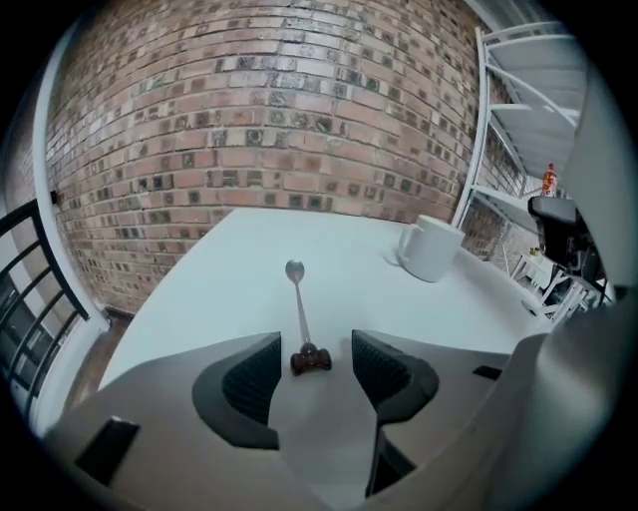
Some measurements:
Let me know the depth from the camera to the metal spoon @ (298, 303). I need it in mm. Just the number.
159
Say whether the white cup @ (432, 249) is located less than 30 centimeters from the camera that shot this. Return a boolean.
True
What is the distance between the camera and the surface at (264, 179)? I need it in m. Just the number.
0.413
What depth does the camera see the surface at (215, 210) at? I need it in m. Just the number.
0.425
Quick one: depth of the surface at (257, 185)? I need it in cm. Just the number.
41.8
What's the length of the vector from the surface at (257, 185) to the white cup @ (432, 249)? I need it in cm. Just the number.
46.8
